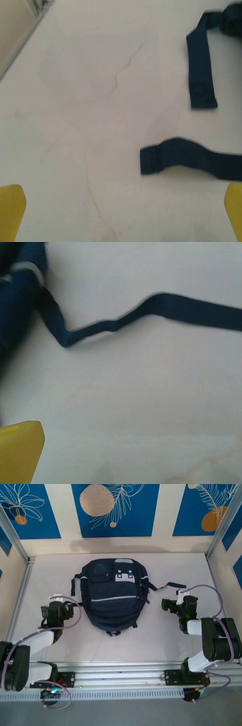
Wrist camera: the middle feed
Relative to the gripper, is the long strap at (184, 313) on the left?
Answer:
No.
In the gripper's own coordinates, how far up or down is the long strap at (184, 313) from its approach axis?
Answer:
2.4 cm up.
How far in front of the tool tip does the long strap at (184, 313) sit along the tool axis, ignoring sideways offset?
Answer:
Roughly 12.8 cm.
